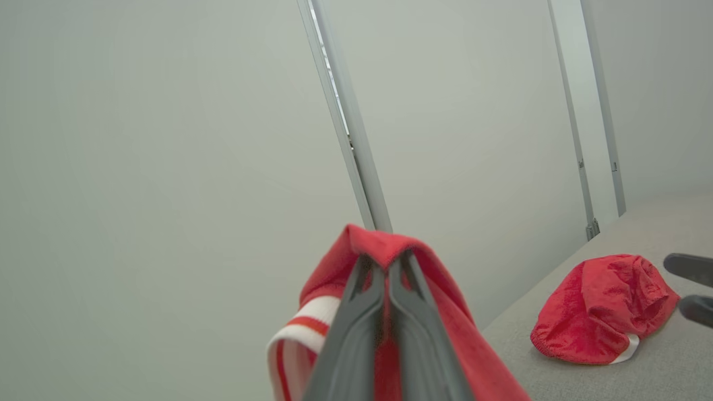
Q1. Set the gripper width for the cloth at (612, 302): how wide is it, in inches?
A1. 5.3 in.

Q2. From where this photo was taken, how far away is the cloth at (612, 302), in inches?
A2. 16.7 in.

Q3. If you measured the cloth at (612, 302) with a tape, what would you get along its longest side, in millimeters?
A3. 189 mm.

